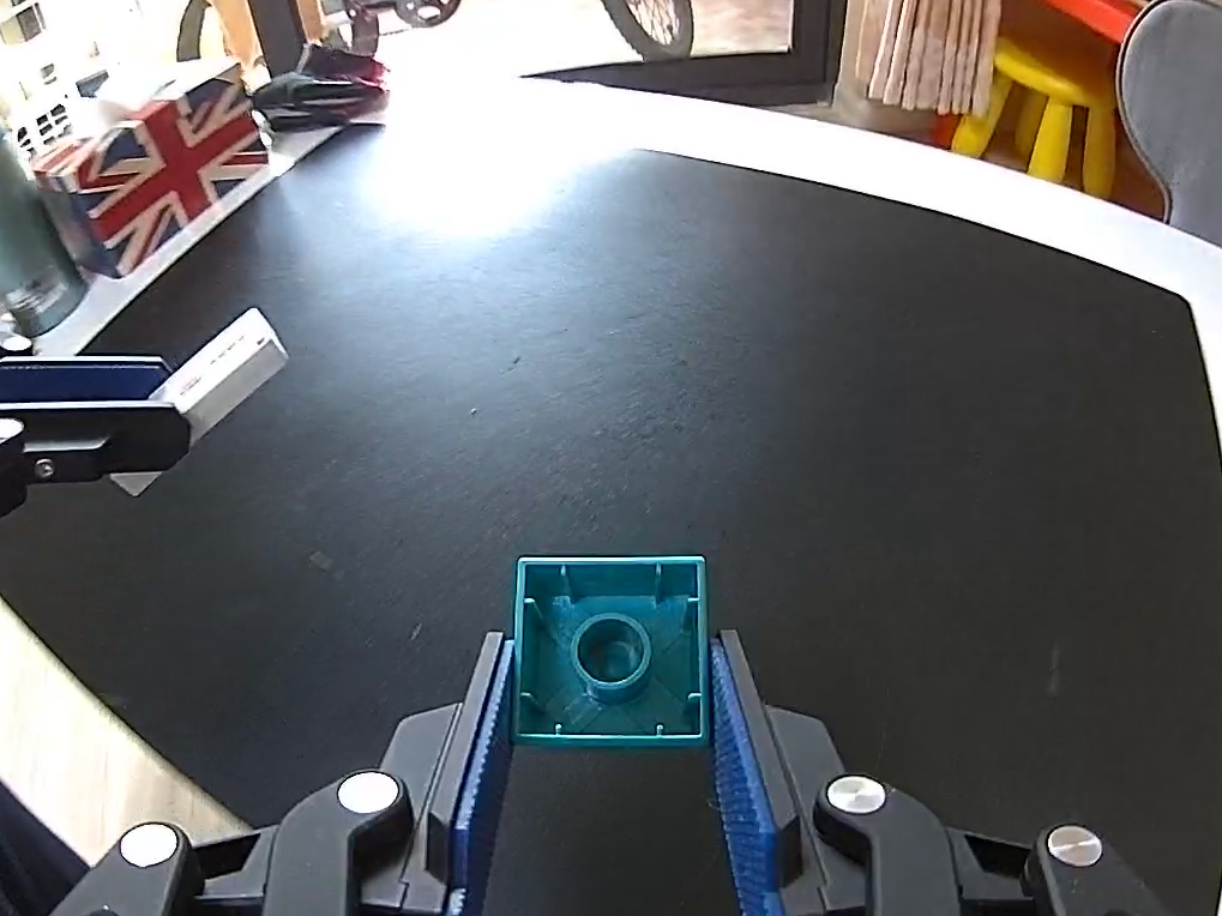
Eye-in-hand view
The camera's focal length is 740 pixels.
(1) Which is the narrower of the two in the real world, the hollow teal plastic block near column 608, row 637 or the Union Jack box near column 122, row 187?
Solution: hollow teal plastic block
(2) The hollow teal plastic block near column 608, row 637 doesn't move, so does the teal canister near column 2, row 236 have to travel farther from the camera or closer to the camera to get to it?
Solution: closer
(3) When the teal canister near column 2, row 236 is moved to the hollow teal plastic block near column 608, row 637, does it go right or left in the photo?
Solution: right
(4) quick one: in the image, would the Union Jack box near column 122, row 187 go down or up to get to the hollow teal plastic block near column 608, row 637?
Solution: down
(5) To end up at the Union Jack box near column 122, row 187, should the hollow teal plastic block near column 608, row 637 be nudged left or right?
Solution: left
